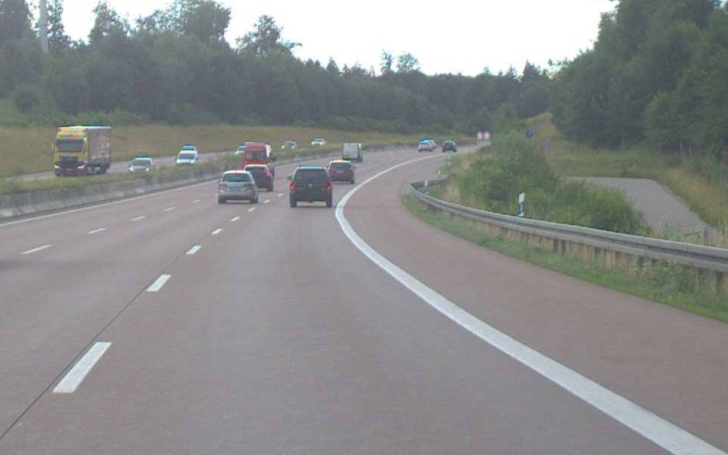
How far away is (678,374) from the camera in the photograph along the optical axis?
21121 millimetres

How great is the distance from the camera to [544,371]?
21311 mm

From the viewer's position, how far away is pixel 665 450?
49.5 ft

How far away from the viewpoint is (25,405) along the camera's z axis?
58.6ft

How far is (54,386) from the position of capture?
19.5 m

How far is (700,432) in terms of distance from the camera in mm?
16207
